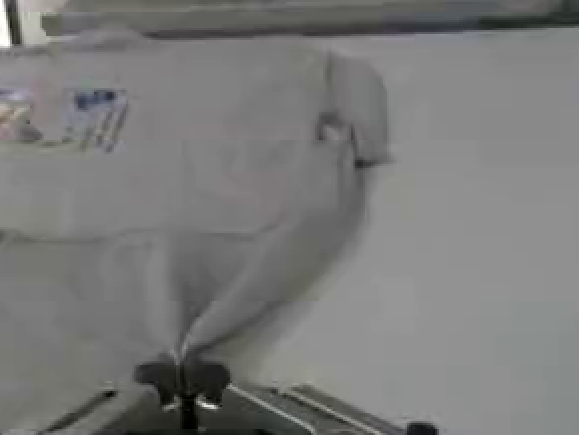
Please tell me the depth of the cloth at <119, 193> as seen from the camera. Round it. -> roughly 14 inches
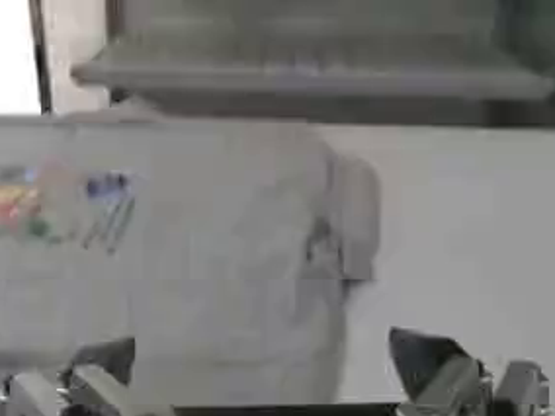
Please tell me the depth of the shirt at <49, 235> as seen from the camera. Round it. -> roughly 17 inches
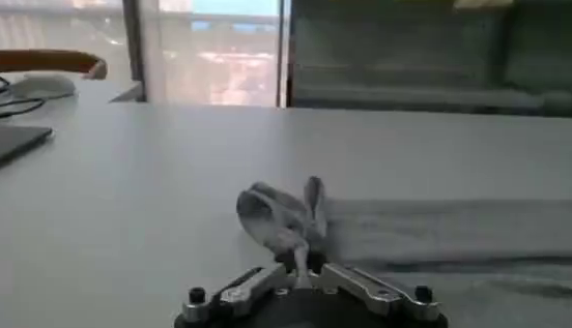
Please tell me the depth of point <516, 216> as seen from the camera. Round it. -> roughly 12 inches
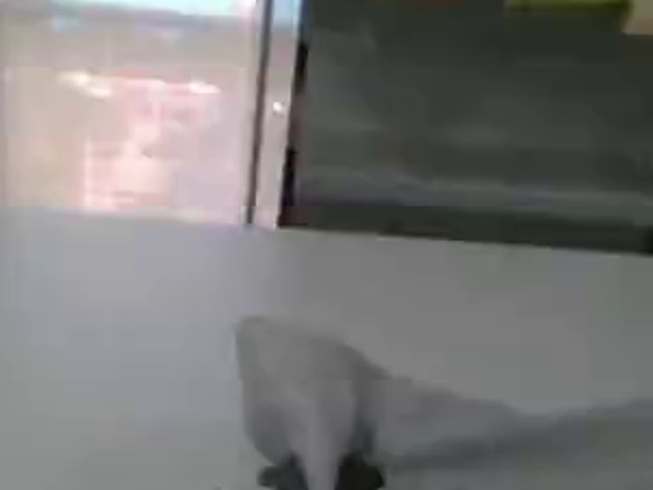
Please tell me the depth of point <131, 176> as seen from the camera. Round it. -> roughly 66 inches
